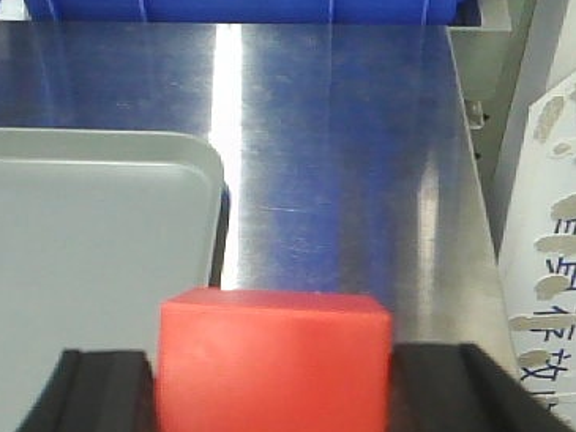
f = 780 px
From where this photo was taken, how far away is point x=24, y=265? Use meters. about 0.373 meters
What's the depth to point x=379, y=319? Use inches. about 4.2 inches
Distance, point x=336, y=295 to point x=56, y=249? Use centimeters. about 28.4 centimeters
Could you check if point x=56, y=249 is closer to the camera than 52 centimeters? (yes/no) yes
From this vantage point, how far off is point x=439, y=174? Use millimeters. about 414 millimeters
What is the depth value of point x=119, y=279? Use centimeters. about 36.5 centimeters
